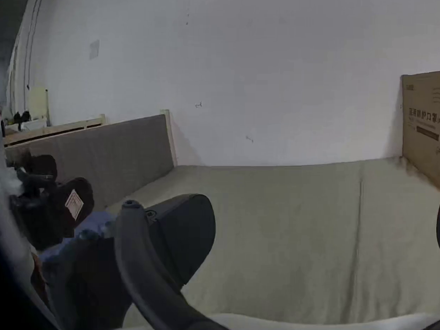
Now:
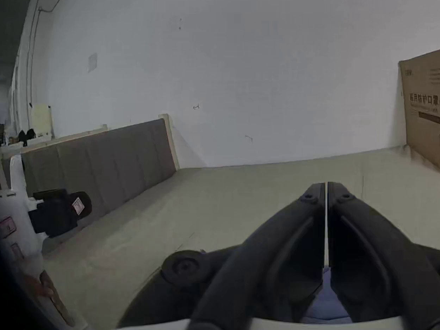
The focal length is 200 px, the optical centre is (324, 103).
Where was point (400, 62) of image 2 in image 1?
[403, 76]
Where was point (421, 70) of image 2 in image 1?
[423, 87]
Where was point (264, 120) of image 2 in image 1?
[266, 123]
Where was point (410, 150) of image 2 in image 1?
[406, 162]
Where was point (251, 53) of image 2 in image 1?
[257, 56]
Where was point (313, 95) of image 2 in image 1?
[316, 102]
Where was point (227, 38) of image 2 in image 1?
[234, 39]
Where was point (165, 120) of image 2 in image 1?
[166, 115]
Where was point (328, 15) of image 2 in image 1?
[337, 25]
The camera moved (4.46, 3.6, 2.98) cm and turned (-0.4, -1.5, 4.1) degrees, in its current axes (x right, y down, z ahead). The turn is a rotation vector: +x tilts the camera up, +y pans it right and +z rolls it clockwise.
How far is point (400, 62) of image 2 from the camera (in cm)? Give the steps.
Same point in image 1: (403, 76)
Lens distortion: too large to triangulate
Depth by eye: about 110.3 cm
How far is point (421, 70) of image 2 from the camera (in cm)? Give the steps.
Same point in image 1: (423, 87)
Lens distortion: too large to triangulate
Depth by eye: about 85.6 cm
